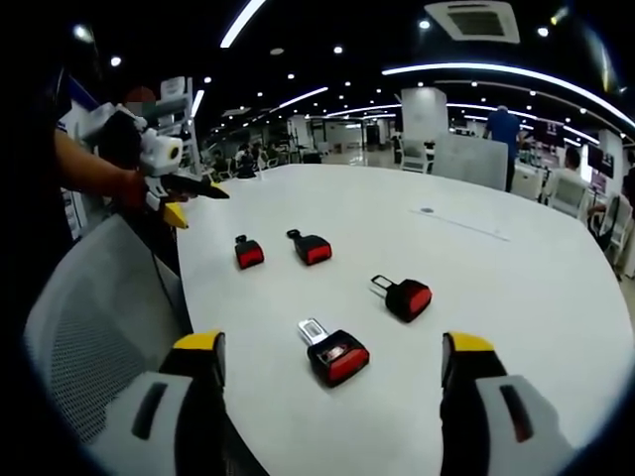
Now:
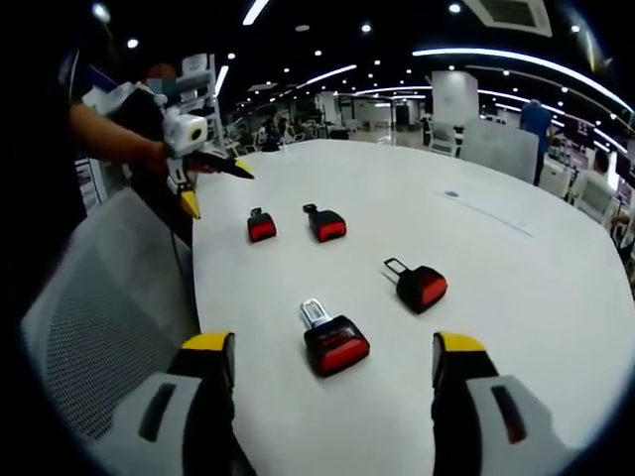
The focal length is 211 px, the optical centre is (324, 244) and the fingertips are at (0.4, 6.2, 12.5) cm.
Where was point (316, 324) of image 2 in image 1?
[316, 341]
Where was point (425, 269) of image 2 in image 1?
[409, 282]
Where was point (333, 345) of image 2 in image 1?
[337, 357]
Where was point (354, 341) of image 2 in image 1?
[355, 351]
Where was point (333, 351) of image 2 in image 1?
[337, 362]
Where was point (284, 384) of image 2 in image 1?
[294, 398]
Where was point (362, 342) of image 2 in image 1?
[362, 351]
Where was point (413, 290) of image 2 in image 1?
[400, 301]
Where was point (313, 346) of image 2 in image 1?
[317, 360]
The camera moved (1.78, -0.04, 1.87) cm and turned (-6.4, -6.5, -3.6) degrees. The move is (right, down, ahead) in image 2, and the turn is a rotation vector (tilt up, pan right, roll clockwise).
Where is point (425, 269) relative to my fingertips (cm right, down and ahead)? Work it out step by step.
Match in image 1: (409, 282)
Lens distortion: too large to triangulate
Depth by eye ≈ 22.8 cm
Right of the camera ≈ 11.9 cm
Down from the camera ≈ 3.0 cm
From the fingertips = (right, down, depth) − fingertips = (11.9, 3.0, 22.8) − (0.4, 6.2, 12.5) = (11.5, -3.2, 10.3) cm
Is that point where the fingertips would close? no
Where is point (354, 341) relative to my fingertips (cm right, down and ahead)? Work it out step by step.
Match in image 1: (355, 351)
Lens distortion: small
Without the rotation = (355, 351) rotated by (6.4, 6.5, 3.6) degrees = (372, 327)
Parallax in x = 372 − 354 = 18 px
Pixels from centre = 372 − 324 = 48 px
Depth = (focal length × move right − pixels from centre × move ahead) ÷ parallax = (211 × 1.78 − 48 × 1.87) ÷ 18 = (375.58 − 89.76) ÷ 18 = 285.82 ÷ 18 = 15.9 cm
Right of the camera ≈ 2.5 cm
Down from the camera ≈ 8.0 cm
From the fingertips = (right, down, depth) − fingertips = (2.5, 8.0, 15.9) − (0.4, 6.2, 12.5) = (2.1, 1.8, 3.4) cm
Is that point where the fingertips would close? no
